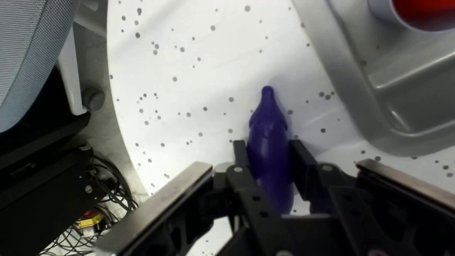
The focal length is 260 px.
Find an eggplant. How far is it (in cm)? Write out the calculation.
Pixel: (269, 159)
Opposite edges: (247, 153), (289, 148)
Apparent size = √((289 - 247)² + (153 - 148)²) = 42 px
Real size ≈ 2.5 cm
Distance = focal length × real size / apparent size = 260 × 2.5 / 42 = 15.5 cm
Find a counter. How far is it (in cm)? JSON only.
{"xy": [198, 81], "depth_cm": 17.6}
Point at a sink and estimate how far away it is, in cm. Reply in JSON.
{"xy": [343, 70], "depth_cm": 14.3}
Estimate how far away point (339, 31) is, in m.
0.136
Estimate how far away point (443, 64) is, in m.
0.136
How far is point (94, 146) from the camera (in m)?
0.939
